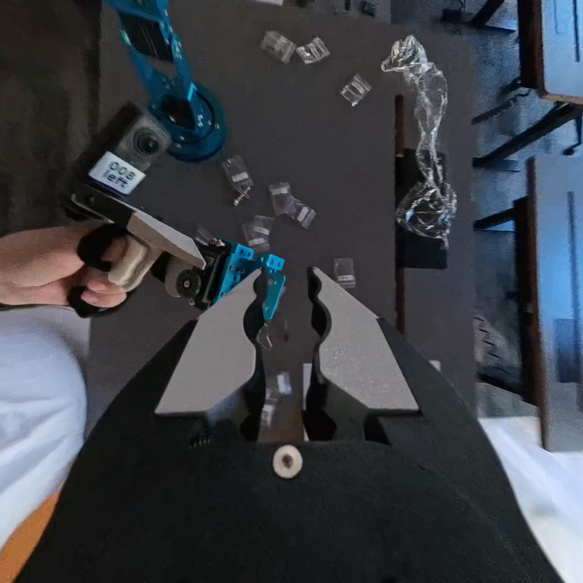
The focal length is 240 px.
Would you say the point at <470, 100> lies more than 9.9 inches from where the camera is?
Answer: Yes.
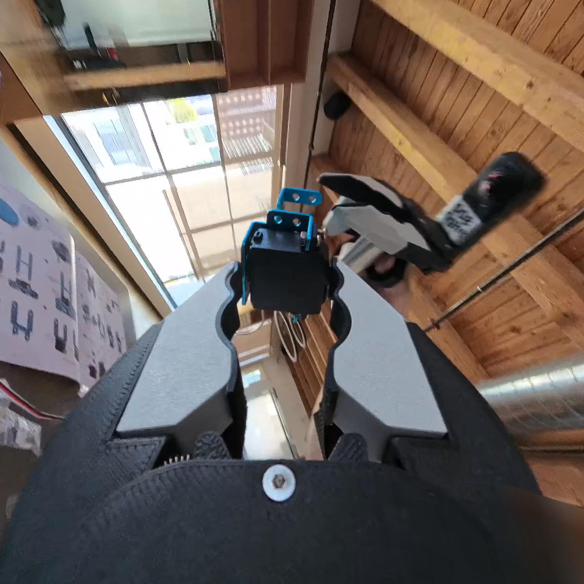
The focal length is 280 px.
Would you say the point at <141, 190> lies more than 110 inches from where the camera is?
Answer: Yes.
